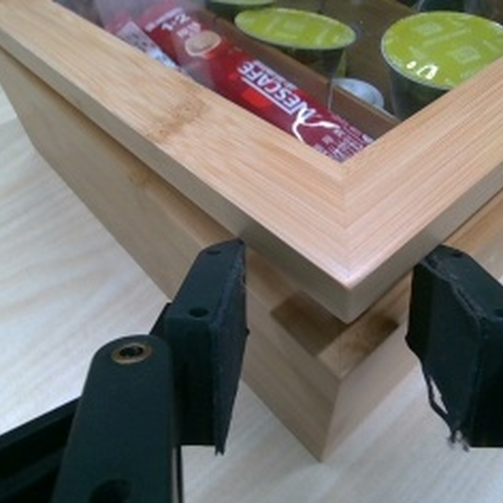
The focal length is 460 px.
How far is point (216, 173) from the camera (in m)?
0.10
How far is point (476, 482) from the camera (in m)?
0.16
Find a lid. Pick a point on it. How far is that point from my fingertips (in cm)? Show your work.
Where the fingertips would meet: at (334, 282), depth ≈ 11.2 cm
Lid: at (297, 28), depth ≈ 19.7 cm
Ahead = object depth − fingertip depth = 19.7 − 11.2 = 8.5 cm
Right of the fingertips ≈ -0.8 cm
Down from the fingertips ≈ -10.3 cm
Straight-line distance = √(ahead² + right² + down²) = √(8.5² + (-0.8)² + (-10.3)²) = 13.4 cm
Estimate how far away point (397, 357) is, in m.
0.12
